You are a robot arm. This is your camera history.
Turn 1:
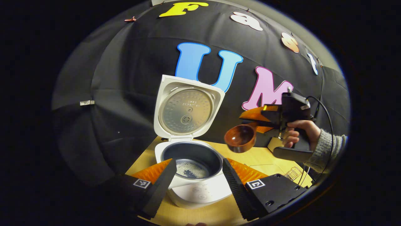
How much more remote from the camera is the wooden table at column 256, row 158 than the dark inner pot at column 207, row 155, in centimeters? ~20.4 centimetres.
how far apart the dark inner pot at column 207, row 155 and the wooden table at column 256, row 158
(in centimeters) ~46.8 centimetres.
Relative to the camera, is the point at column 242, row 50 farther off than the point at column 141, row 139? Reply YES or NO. NO.
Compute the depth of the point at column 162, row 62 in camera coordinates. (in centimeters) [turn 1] ~40.6 centimetres.
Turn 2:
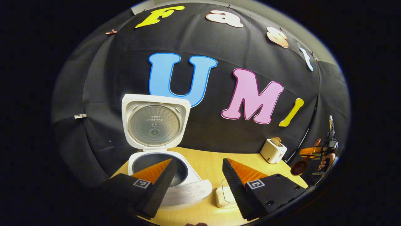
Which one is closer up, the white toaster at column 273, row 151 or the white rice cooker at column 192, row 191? The white rice cooker.
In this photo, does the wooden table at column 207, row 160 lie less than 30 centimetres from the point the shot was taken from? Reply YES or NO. NO.
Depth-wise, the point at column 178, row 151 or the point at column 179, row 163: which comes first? The point at column 179, row 163.
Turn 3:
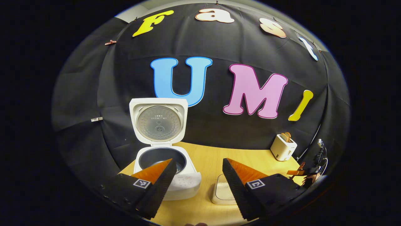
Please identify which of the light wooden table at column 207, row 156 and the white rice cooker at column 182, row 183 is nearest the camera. The white rice cooker.
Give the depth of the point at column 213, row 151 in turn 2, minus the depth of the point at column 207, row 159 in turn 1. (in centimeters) 32.2 centimetres.
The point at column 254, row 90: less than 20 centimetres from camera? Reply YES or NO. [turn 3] NO.
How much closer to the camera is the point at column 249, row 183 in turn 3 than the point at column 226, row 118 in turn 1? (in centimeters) 51.7 centimetres.
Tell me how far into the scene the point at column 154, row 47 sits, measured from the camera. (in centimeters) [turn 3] ~39.1 centimetres.
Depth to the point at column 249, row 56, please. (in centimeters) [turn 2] ~38.1 centimetres.
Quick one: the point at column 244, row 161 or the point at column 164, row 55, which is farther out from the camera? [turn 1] The point at column 244, row 161.
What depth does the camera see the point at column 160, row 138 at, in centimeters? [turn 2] ~37.0 centimetres.
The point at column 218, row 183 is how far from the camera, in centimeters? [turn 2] ~40.1 centimetres.
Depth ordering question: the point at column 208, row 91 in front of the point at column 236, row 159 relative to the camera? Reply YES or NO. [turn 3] YES.
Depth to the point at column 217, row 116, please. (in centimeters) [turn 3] ~55.9 centimetres.
